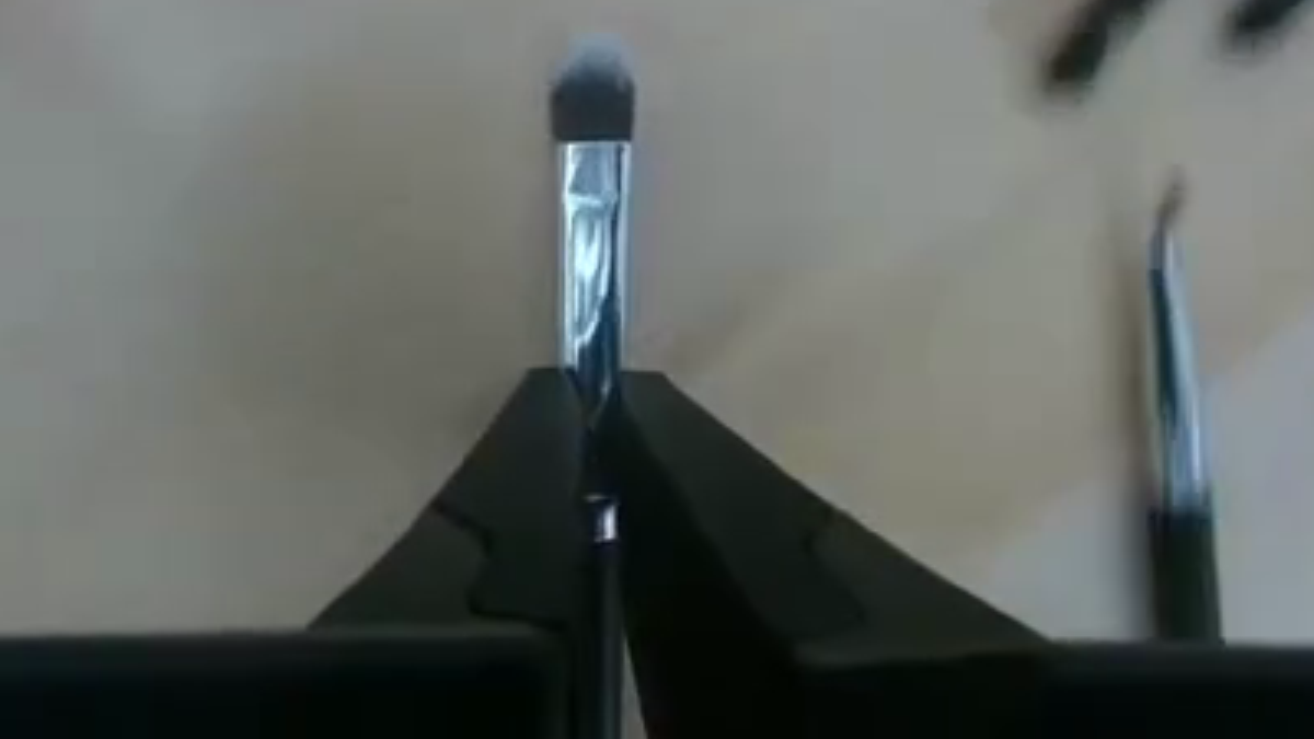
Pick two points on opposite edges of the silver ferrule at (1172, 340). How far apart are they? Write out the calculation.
Physical span ≈ 3.5 cm
Endpoints: (1163, 224), (1185, 506)
Span in the image = √((1185 - 1163)² + (506 - 224)²) = 283 px
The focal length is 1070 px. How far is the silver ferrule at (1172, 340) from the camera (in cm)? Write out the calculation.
Depth = focal length × physical span / span in the image = 1070 × 3.5 / 283 = 13.2 cm
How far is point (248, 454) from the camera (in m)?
0.107
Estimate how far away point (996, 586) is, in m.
0.125
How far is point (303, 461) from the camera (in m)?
0.108
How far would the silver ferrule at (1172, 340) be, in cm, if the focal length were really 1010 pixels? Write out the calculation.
Depth = focal length × physical span / span in the image = 1010 × 3.5 / 283 = 12.5 cm
